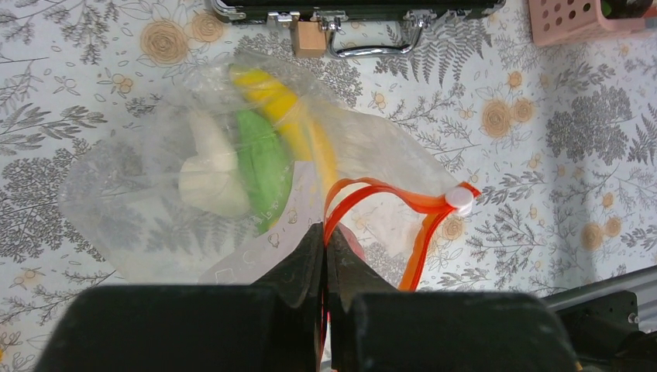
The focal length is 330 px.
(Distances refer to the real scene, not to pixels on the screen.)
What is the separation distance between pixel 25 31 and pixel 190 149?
15.5 centimetres

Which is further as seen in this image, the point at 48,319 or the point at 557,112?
the point at 557,112

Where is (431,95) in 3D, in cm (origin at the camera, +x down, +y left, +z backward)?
(-10.5, -11.4, -37.2)

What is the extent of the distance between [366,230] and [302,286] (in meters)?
0.283

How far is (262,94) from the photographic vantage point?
320mm

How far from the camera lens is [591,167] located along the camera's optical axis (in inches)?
17.37

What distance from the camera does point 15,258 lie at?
10.80 inches

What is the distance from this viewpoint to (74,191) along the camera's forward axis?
28.3 cm

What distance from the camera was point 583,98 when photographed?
43.2cm

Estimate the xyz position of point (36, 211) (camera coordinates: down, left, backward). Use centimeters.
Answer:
(1.9, 24.7, -27.7)

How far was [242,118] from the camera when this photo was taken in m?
0.318

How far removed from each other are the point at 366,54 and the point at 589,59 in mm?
316

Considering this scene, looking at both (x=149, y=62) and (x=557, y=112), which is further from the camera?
(x=557, y=112)

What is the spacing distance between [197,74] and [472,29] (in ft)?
1.014

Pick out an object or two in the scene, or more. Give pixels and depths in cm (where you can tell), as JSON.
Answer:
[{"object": "yellow banana", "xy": [280, 101], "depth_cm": 32.5}, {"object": "white slider", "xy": [461, 200]}, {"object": "clear zip-top bag", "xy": [140, 209]}]

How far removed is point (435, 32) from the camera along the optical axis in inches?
14.57

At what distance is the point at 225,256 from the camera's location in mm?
319

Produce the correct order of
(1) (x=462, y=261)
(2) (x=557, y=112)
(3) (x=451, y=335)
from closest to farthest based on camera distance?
1. (3) (x=451, y=335)
2. (1) (x=462, y=261)
3. (2) (x=557, y=112)
